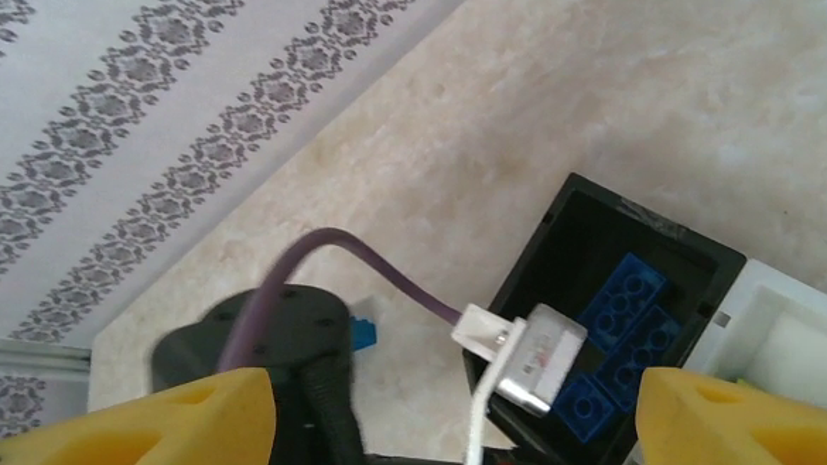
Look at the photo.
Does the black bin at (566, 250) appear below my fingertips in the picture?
No.
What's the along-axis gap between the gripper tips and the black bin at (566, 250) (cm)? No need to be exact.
26 cm.
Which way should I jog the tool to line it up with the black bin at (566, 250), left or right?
Right.
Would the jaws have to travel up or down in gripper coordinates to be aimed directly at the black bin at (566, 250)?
Down.
